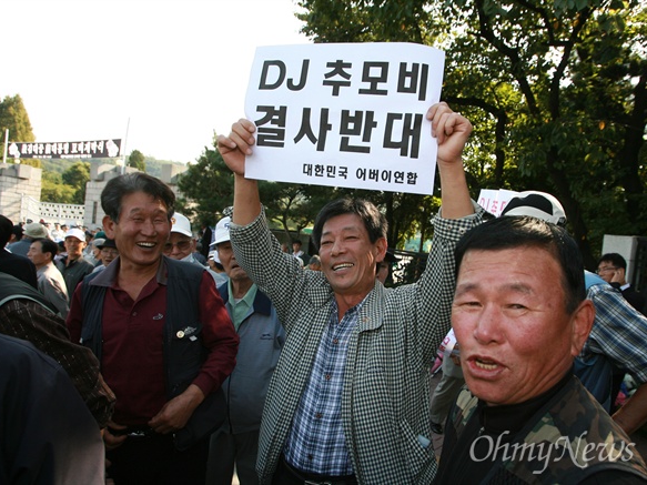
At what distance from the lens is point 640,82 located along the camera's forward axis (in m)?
11.1

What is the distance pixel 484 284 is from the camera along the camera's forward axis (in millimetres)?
1342

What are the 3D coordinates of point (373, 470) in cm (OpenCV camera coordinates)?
(19, 88, 200)

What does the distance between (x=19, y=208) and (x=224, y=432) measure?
37.6 m

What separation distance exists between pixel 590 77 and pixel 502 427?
1331cm

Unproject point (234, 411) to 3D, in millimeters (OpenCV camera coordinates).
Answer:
(-538, 1023, 3135)

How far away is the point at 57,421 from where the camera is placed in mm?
1235

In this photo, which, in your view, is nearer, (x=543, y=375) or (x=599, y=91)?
(x=543, y=375)

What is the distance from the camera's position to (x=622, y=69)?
11579 mm

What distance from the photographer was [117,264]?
265 cm

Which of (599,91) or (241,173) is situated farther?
(599,91)

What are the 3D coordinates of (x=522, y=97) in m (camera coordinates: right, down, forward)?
(6.68, -4.89, 17.34)

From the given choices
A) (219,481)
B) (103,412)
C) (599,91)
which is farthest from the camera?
(599,91)

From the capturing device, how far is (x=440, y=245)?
202 cm

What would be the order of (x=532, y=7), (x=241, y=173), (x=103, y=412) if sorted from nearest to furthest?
(x=103, y=412), (x=241, y=173), (x=532, y=7)

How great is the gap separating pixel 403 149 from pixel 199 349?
4.55 ft

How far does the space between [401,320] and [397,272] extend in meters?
11.2

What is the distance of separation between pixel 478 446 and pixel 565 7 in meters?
5.42

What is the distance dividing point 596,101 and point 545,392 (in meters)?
12.3

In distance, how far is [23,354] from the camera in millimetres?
1202

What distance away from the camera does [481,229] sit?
1457mm

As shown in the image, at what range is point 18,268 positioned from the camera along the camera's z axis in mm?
3626
